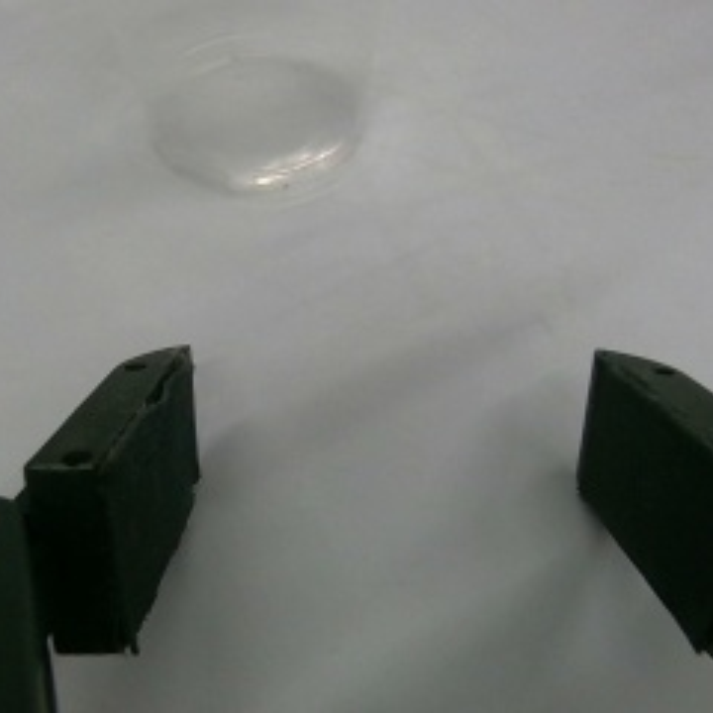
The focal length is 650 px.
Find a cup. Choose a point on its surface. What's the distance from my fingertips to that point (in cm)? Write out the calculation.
Where the fingertips would meet: at (382, 399), depth ≈ 11.4 cm
Cup: at (251, 66), depth ≈ 16.4 cm
Forward = object depth - fingertip depth = 16.4 - 11.4 = 5.0 cm
Right of the fingertips ≈ -2.9 cm
Down from the fingertips ≈ -8.2 cm
Total distance = √(forward² + right² + down²) = √(5.0² + (-2.9)² + (-8.2)²) = 10.0 cm
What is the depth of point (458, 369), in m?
0.12
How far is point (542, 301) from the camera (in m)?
0.13
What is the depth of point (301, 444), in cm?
11.2
